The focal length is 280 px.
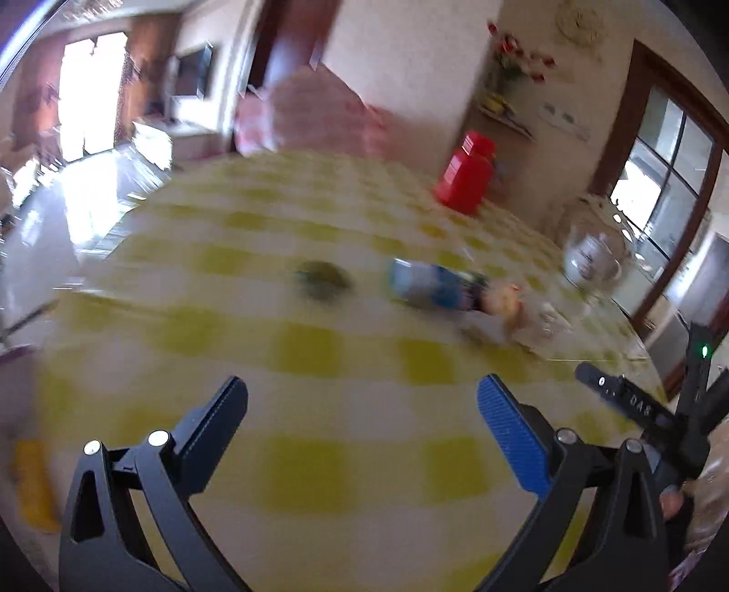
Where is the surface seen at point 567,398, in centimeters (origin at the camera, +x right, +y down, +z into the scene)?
(26.8, 13.0, 27.9)

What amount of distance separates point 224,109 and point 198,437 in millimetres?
3043

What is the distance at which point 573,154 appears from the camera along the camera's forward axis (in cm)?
105.2

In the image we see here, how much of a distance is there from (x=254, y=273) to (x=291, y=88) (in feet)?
3.737

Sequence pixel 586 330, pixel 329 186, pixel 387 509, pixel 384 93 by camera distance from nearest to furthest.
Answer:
pixel 387 509 < pixel 586 330 < pixel 329 186 < pixel 384 93

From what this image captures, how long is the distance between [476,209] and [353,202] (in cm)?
40.6

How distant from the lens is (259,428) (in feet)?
0.571

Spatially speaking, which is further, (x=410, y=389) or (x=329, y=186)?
(x=329, y=186)

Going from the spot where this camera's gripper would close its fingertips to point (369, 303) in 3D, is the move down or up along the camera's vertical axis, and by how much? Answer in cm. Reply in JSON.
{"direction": "up", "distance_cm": 3.0}

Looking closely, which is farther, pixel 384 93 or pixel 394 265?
pixel 384 93

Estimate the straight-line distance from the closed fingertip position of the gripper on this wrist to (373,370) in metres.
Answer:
0.118

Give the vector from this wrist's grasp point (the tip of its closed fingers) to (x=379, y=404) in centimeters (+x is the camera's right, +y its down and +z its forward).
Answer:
(1.3, 5.1, 8.9)

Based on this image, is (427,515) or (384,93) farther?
(384,93)

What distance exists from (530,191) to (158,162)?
139.88 inches

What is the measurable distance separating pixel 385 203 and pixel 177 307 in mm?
489

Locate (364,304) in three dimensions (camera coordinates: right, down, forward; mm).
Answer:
(1, 6, 311)

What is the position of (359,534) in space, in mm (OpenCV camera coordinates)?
(-3, 151, 133)

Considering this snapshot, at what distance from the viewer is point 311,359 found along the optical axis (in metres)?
0.235

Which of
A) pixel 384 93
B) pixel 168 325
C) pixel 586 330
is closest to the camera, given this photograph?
pixel 168 325

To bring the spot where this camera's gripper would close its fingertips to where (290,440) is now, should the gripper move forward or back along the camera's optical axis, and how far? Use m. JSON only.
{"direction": "forward", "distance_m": 0.044}

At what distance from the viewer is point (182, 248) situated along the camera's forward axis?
29.4 cm

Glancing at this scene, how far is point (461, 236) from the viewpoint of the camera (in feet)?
1.906

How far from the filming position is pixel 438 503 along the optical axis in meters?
0.160

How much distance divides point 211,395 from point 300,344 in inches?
3.64

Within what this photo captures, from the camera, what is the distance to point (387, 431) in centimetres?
20.2

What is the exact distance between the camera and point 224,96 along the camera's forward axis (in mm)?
1974

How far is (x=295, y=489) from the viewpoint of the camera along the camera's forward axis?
14.8 centimetres
